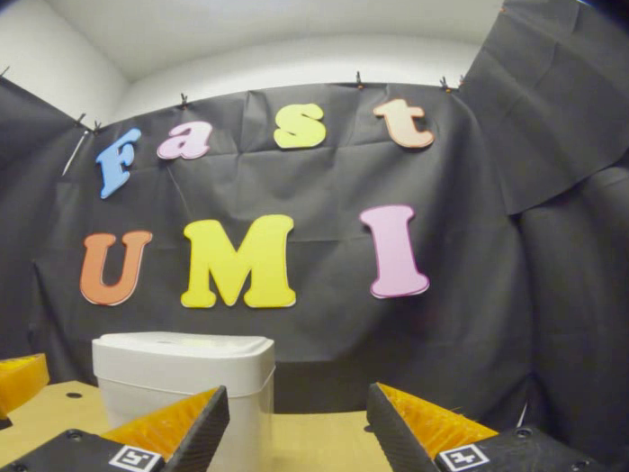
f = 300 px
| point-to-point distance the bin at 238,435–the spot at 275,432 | 43.4cm |
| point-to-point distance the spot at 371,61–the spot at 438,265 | 186.6cm |
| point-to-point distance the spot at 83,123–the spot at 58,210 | 67.5cm |
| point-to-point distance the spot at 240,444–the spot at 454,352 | 67.2cm |
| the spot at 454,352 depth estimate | 66.5cm |
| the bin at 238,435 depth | 20.0cm |
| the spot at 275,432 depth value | 51.2cm |
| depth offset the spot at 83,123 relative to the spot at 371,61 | -63.6cm |
